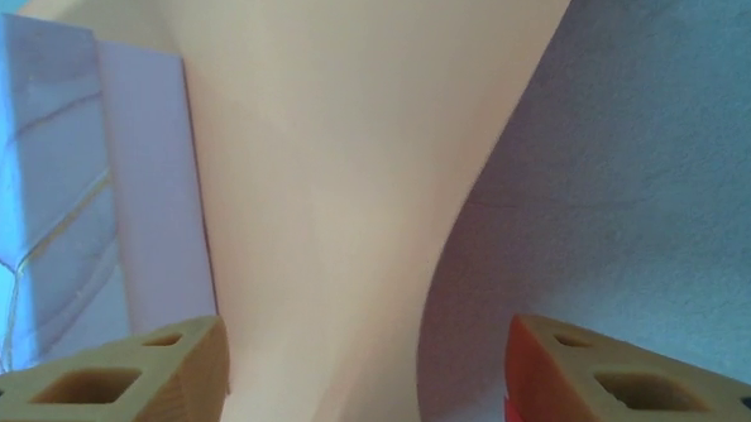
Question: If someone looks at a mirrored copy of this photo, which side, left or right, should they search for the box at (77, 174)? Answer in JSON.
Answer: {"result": "right"}

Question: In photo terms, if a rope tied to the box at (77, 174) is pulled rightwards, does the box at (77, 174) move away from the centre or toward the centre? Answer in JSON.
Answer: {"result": "toward the centre"}

